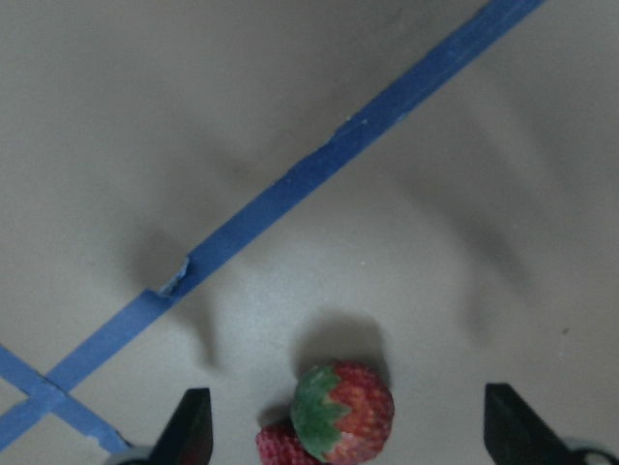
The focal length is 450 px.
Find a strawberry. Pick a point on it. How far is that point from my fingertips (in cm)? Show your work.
Where the fingertips would meet: at (345, 396), depth ≈ 16.0 cm
Strawberry: at (342, 404), depth ≈ 13.6 cm
Forward = object depth − fingertip depth = 13.6 − 16.0 = -2.4 cm
Right of the fingertips ≈ -0.3 cm
Down from the fingertips ≈ -0.6 cm
Distance = √(forward² + right² + down²) = √((-2.4)² + (-0.3)² + (-0.6)²) = 2.5 cm
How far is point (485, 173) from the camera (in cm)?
13.8
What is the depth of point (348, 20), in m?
0.119
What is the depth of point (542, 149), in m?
0.138
